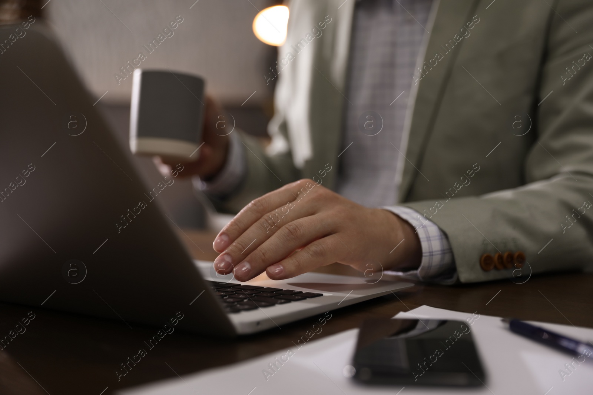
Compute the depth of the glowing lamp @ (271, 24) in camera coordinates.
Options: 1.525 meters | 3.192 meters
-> 1.525 meters
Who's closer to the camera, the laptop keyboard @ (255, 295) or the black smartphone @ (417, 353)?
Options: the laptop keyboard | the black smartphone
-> the black smartphone
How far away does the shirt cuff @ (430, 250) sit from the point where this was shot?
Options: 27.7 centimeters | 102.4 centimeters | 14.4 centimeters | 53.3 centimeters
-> 53.3 centimeters
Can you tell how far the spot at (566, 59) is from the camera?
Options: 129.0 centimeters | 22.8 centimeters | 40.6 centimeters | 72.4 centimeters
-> 72.4 centimeters
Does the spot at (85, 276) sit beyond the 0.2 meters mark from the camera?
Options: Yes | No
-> Yes
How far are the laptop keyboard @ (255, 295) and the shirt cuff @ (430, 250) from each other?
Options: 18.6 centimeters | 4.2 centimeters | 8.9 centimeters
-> 18.6 centimeters
